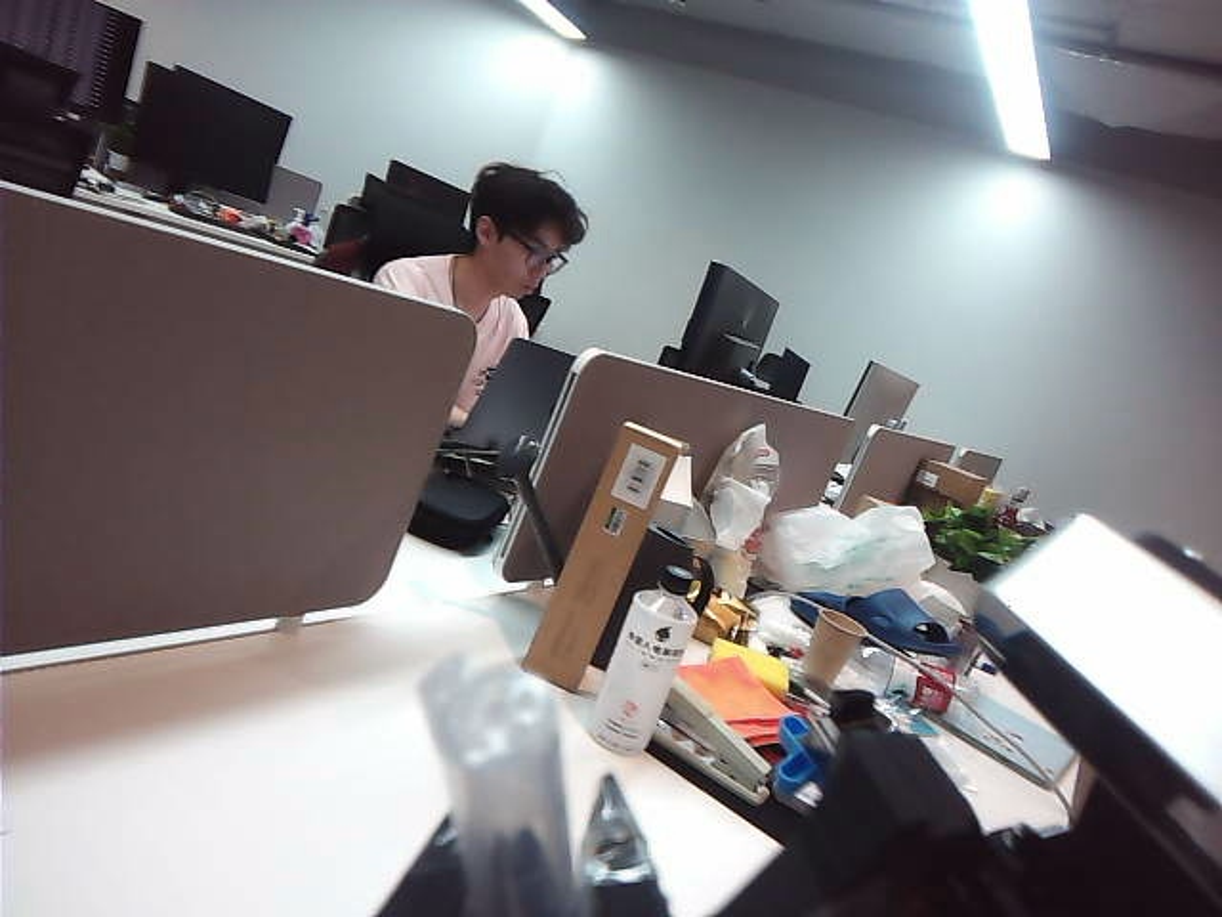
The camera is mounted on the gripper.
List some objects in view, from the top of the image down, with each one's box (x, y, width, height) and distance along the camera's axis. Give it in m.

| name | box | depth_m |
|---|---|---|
| black computer monitor | [136, 65, 156, 136] | 3.961 |
| gray desk partition | [0, 185, 474, 468] | 0.653 |
| black computer monitor | [666, 262, 113, 126] | 1.694 |
| gray desk partition | [500, 352, 352, 229] | 1.077 |
| black computer monitor | [842, 361, 78, 101] | 3.078 |
| brown cardboard box | [521, 422, 166, 268] | 0.913 |
| white plastic bag | [701, 424, 78, 126] | 1.401 |
| gray desk partition | [836, 428, 119, 86] | 2.488 |
| gray desk partition | [955, 449, 47, 34] | 3.285 |
| brown cardboard box | [909, 460, 78, 50] | 2.840 |
| white plastic bag | [760, 506, 176, 90] | 1.613 |
| white bottle | [590, 565, 109, 190] | 0.821 |
| brown paper cup | [804, 608, 63, 84] | 1.248 |
| yellow sticky note pad | [708, 638, 81, 59] | 1.117 |
| orange paper | [680, 657, 112, 86] | 1.026 |

